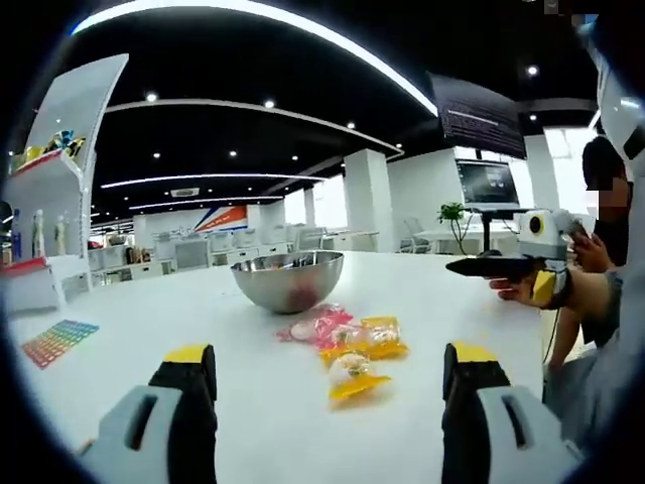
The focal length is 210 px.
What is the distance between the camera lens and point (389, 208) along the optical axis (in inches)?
185.11

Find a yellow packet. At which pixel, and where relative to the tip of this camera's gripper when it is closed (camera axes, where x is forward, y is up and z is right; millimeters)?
(353, 376), offset (28, -58, 22)

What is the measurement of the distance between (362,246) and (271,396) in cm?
393.9

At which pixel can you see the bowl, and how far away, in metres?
[287,280], 0.280 metres

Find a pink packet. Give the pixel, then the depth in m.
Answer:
(313, 325), 0.246 m

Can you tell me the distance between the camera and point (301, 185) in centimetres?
620.0

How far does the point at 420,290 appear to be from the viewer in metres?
0.393

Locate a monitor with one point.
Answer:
(489,180)

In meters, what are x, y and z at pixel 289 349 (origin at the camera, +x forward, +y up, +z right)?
(0.232, -0.124, -0.049)

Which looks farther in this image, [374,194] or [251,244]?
[374,194]

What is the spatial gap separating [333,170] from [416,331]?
593.2 centimetres

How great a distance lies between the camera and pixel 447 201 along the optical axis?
4.294 metres

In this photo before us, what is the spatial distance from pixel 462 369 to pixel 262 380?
0.179 m

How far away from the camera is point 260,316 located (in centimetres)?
34.1

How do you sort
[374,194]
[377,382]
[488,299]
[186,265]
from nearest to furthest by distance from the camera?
1. [377,382]
2. [488,299]
3. [186,265]
4. [374,194]

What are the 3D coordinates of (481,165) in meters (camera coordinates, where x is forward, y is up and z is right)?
(0.770, 0.380, 0.717)

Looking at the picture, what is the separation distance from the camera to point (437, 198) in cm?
447.4

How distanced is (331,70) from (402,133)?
2394 mm

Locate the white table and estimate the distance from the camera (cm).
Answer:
(253, 402), 13.7 cm

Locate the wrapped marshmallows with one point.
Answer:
(349, 349)

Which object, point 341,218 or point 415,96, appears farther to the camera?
point 341,218

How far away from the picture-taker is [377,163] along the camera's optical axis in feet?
14.845

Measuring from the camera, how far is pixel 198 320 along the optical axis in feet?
1.033
